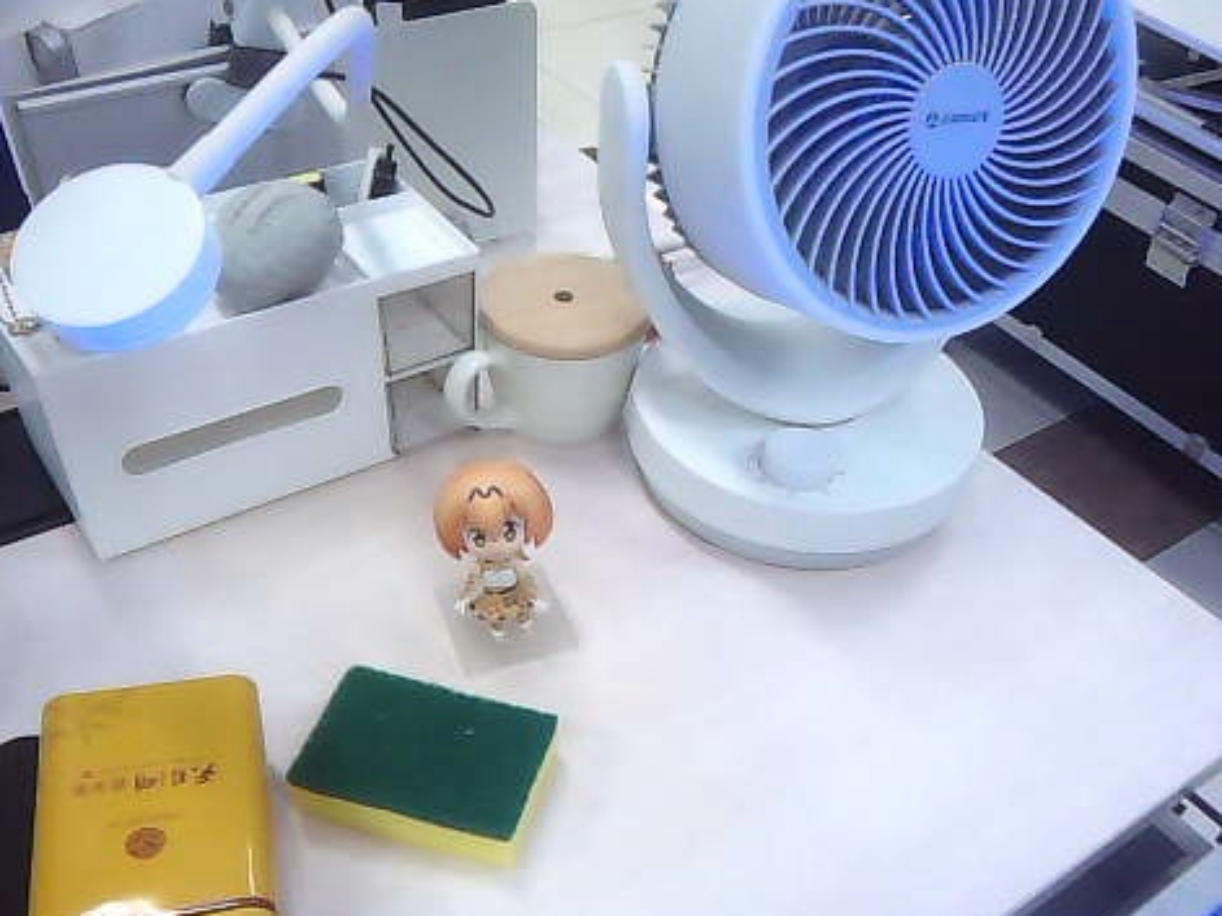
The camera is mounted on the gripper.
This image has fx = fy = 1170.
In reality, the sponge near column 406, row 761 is 2.8 inches wide.
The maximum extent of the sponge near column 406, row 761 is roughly 4.1 inches.
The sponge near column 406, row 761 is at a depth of 20.4 inches.
